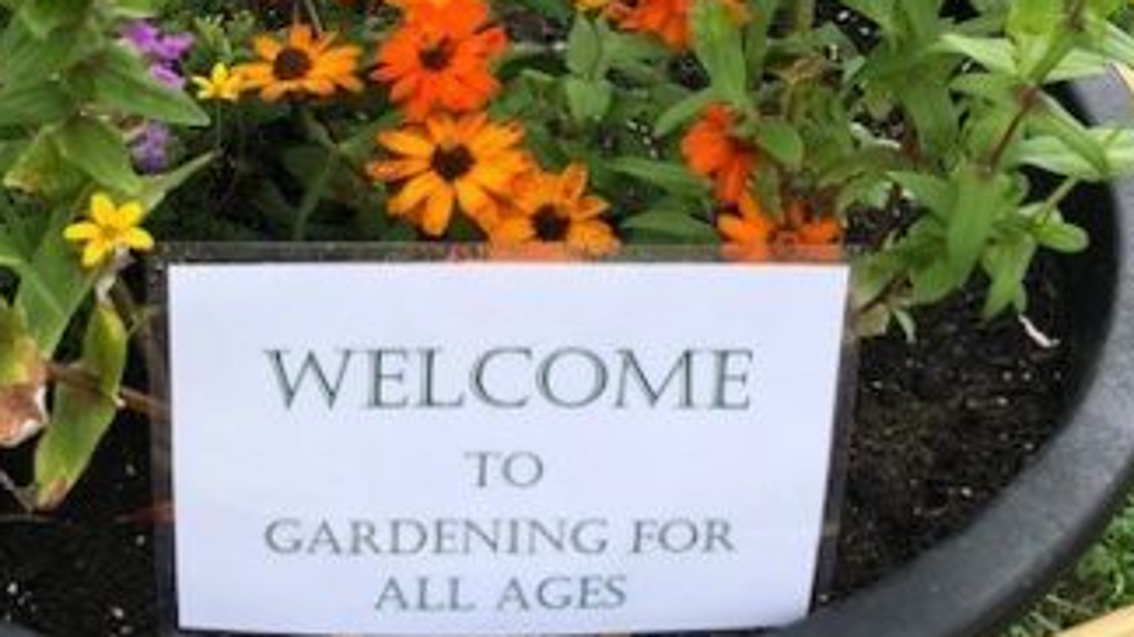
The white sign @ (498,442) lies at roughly 1.4 meters from the camera.
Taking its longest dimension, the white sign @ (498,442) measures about 0.3 meters.
